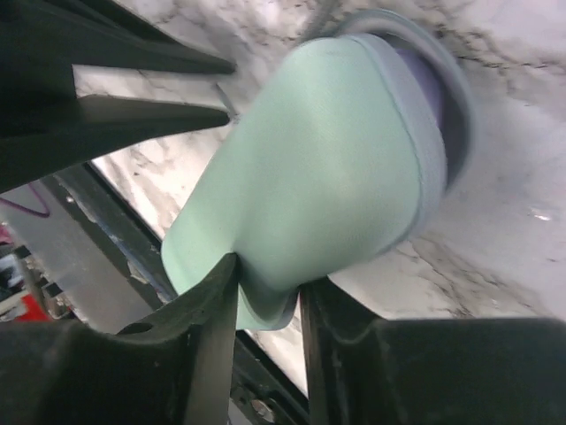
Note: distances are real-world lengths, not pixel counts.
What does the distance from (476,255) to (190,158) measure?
18.2 centimetres

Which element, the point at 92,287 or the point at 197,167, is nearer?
the point at 197,167

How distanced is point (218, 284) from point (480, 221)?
4.18 inches

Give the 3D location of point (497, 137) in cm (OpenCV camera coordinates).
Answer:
(7.5, -2.7, 12.2)

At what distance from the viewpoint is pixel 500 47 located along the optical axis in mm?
109

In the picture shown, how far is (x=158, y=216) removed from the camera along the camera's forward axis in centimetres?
31.1

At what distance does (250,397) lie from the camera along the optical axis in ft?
1.220

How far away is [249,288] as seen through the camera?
13.9cm

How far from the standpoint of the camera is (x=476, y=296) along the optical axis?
0.156 metres

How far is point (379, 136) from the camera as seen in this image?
0.281ft

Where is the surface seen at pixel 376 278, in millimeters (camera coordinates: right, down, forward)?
(49, 35, 187)

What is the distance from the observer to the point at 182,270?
180 mm

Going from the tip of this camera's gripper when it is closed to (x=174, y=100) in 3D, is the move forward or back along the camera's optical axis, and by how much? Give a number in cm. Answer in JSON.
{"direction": "forward", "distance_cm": 7.1}

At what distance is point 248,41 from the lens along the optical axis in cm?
16.6

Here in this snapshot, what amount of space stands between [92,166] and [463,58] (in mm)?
357

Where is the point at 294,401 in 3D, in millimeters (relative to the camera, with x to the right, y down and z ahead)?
(9, 172, 317)

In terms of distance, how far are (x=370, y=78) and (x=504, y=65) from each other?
5.8 cm

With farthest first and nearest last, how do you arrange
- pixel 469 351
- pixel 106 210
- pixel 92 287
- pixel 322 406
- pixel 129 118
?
pixel 92 287
pixel 106 210
pixel 129 118
pixel 322 406
pixel 469 351

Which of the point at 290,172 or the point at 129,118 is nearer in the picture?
the point at 290,172

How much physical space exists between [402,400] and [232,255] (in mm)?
113

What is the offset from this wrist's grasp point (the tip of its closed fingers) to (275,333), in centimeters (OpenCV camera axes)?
(-0.2, 7.7, 13.2)

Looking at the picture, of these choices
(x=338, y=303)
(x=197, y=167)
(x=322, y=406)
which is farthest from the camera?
(x=197, y=167)

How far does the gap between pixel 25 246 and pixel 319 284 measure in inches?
35.80

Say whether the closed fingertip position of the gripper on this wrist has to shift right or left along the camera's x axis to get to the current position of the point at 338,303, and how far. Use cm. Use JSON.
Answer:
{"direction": "right", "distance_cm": 2.0}

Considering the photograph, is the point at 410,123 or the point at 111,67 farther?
the point at 111,67

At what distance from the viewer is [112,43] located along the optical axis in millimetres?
120

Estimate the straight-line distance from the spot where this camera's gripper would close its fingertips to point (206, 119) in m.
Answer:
0.069
